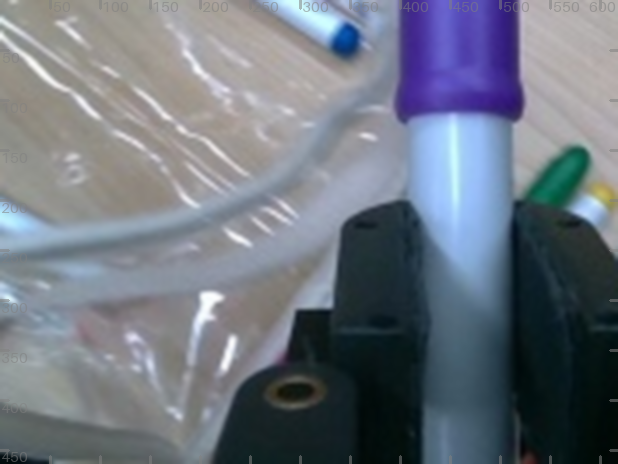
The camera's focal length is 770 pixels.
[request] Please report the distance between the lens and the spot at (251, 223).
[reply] Around 32.7 centimeters
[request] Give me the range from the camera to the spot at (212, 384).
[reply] Around 31.0 centimeters
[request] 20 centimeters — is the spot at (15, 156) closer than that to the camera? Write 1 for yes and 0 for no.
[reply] 0
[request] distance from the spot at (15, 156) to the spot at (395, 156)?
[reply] Around 16.6 centimeters
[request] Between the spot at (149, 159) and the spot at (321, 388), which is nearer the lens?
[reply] The spot at (321, 388)
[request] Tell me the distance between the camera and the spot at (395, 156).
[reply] Around 32.7 centimeters
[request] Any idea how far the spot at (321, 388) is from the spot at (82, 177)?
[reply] Around 29.2 centimeters
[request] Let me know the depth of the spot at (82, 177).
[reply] Around 34.2 centimeters
